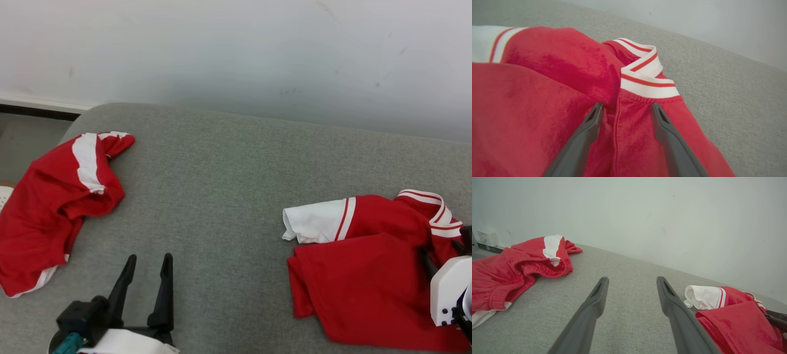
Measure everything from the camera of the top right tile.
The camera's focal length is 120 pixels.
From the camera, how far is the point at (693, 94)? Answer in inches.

Approximately 6.2 inches.

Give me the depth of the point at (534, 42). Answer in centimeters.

9.9 centimeters, roughly.

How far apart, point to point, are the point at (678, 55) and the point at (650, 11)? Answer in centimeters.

About 34.2 centimeters, straight-line.

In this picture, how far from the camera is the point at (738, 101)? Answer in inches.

Depth: 6.4 inches.

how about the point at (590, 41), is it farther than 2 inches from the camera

yes

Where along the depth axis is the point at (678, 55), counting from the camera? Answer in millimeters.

Roughly 198 millimeters.

